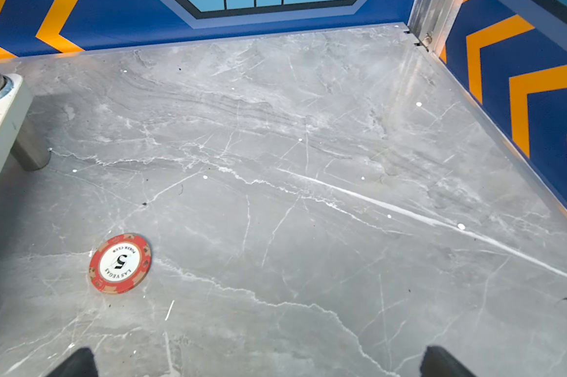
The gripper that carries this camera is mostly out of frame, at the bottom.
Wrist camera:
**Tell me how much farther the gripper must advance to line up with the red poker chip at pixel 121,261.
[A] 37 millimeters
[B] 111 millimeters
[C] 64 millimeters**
[B] 111 millimeters

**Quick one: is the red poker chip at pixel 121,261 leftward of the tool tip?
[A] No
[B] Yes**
[B] Yes

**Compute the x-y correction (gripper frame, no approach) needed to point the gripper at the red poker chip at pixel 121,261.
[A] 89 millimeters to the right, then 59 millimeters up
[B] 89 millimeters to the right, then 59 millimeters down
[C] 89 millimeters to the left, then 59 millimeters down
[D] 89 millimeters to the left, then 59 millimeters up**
[C] 89 millimeters to the left, then 59 millimeters down

